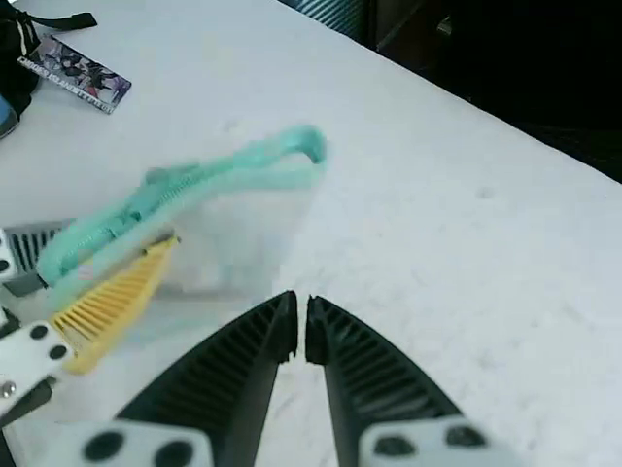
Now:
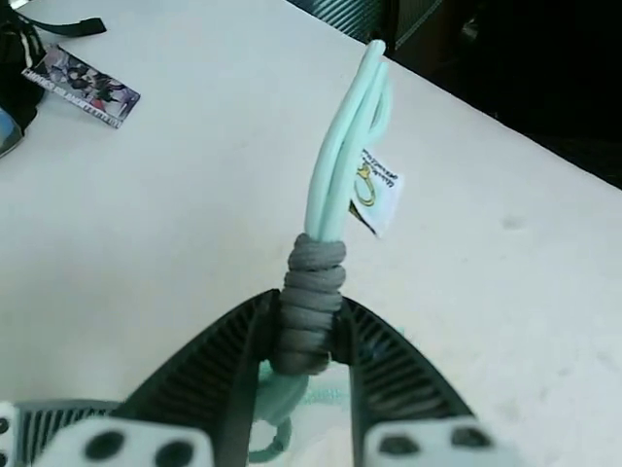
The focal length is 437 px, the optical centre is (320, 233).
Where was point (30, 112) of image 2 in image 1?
[25, 99]
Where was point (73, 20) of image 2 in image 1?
[64, 15]
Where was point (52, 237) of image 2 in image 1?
[48, 214]
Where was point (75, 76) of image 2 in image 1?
[68, 64]
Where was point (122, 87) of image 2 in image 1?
[114, 75]
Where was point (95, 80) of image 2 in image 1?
[88, 68]
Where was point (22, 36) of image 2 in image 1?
[18, 24]
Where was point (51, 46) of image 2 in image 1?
[45, 36]
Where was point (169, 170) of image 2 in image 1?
[160, 151]
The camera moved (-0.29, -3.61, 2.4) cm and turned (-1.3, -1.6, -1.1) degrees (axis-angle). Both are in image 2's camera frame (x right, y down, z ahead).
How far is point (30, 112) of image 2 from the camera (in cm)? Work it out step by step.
Same point in image 1: (25, 99)
Lens distortion: small
Without the rotation = (25, 99) rotated by (1.3, 1.6, 1.1) degrees = (43, 85)
Shift in y = 85 - 112 = -27 px
Pixels from centre = 85 - 233 = -148 px
Depth = (focal length * move down - pixels from centre * move ahead) / shift = (437 * (-3.61) - (-148) * 2.4) / (-27) = (-1577.57 - (-355.2)) / (-27) = -1222.37 / (-27) = 45.3 cm
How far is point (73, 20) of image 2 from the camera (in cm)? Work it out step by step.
Same point in image 1: (64, 15)
Lens distortion: small
Without the rotation = (64, 15) rotated by (1.3, 1.6, 1.1) degrees = (82, 1)
Shift in y = 1 - 20 = -19 px
Pixels from centre = 1 - 233 = -232 px
Depth = (focal length * move down - pixels from centre * move ahead) / shift = (437 * (-3.61) - (-232) * 2.4) / (-19) = (-1577.57 - (-556.8)) / (-19) = -1020.77 / (-19) = 53.7 cm
